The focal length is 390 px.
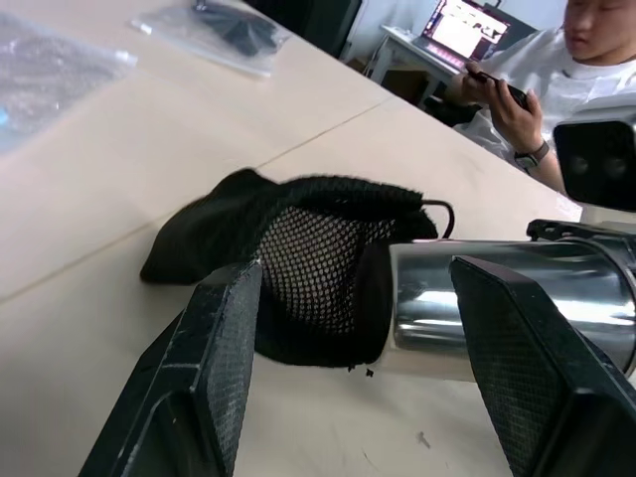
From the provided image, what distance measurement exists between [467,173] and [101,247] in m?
0.511

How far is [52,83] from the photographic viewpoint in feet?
1.016

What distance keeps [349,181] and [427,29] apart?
65.13 inches

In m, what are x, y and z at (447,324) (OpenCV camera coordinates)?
(0.038, 0.025, 0.116)

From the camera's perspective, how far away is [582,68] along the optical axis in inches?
34.57

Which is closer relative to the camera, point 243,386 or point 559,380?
point 559,380

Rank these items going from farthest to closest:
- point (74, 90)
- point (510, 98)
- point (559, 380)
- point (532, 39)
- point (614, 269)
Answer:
point (532, 39)
point (510, 98)
point (74, 90)
point (614, 269)
point (559, 380)

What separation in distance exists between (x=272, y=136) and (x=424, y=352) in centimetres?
32.1

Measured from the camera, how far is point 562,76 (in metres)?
0.896

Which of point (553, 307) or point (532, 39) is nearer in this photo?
point (553, 307)

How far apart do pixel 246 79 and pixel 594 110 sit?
0.399m

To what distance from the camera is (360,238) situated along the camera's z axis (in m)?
0.165

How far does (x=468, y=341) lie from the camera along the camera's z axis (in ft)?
0.325

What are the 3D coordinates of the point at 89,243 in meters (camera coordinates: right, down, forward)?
(-0.126, 0.002, 0.217)

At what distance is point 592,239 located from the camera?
5.45 inches

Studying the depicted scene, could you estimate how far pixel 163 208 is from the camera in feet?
0.855

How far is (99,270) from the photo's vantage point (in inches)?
8.17

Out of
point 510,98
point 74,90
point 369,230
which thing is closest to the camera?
point 369,230

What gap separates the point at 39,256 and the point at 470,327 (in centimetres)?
20.8

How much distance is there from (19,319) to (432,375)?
176 millimetres

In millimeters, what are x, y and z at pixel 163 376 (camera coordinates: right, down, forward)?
(-24, 21, 60)

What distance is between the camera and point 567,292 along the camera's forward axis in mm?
120

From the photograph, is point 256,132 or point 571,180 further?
point 256,132
